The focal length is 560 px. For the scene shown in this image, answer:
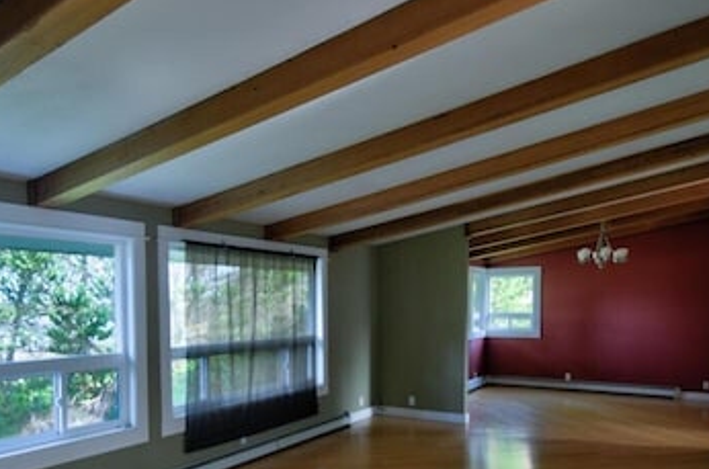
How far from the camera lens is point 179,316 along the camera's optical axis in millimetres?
4332

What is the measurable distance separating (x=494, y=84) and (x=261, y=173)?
5.43 feet

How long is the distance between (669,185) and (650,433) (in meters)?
2.70

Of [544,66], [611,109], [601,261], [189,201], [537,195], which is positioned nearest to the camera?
[544,66]

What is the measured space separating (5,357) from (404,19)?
117 inches

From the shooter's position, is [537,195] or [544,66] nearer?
[544,66]

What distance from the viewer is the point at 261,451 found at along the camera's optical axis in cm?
501

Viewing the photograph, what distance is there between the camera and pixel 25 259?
346 centimetres

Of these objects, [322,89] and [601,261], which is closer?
[322,89]

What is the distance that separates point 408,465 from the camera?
4.80 m

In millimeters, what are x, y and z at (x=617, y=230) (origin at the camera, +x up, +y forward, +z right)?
(16, 8358, 3856)

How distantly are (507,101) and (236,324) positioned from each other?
9.72ft

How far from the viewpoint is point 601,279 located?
8.93m

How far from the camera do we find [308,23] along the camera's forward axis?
215cm

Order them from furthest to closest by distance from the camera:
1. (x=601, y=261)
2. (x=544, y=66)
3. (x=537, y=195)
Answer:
(x=601, y=261), (x=537, y=195), (x=544, y=66)

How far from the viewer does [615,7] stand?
244cm

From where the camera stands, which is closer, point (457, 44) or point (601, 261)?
point (457, 44)

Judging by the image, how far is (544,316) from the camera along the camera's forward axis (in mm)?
9353

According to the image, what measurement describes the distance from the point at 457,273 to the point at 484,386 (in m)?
3.57

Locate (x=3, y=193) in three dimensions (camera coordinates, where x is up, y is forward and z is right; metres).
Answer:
(0.23, 3.23, -2.06)

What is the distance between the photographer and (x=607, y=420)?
21.9 feet

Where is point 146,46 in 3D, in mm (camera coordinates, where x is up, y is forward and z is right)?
(687, 2137, -777)

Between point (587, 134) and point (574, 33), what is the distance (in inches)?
57.7
